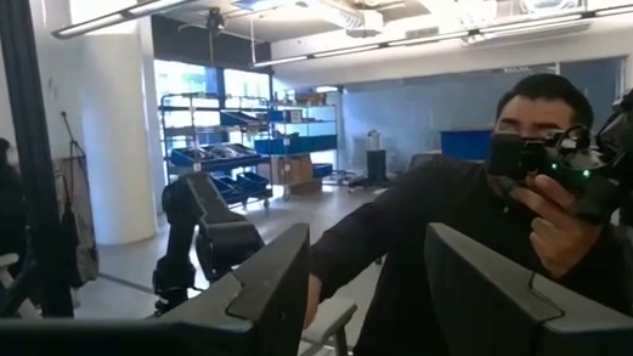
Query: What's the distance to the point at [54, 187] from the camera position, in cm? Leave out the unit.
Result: 69.0
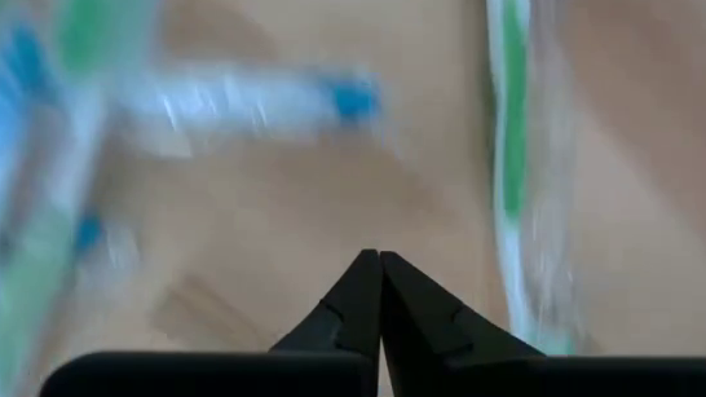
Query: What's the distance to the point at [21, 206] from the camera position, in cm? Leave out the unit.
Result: 10.5
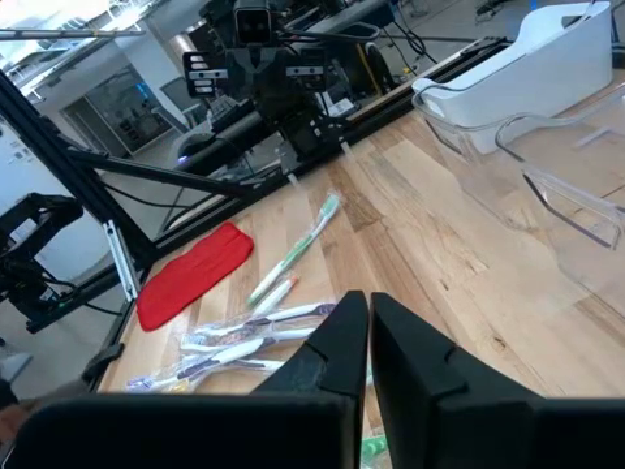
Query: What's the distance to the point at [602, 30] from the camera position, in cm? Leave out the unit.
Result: 43.8
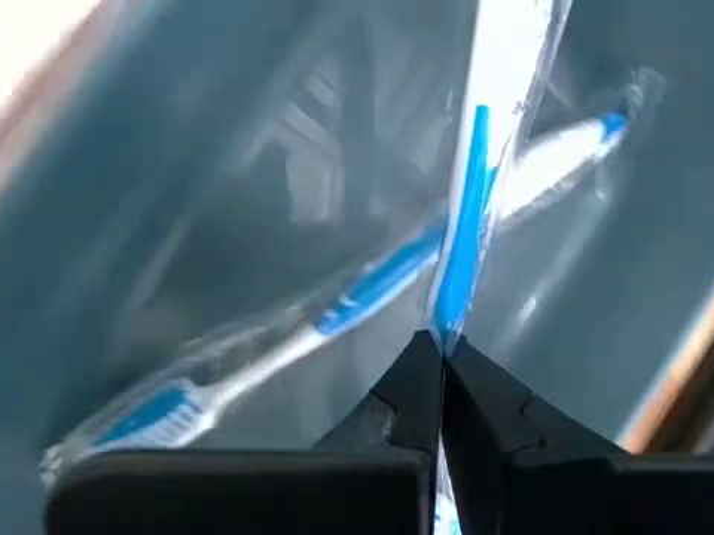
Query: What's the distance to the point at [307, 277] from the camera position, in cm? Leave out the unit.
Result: 14.7
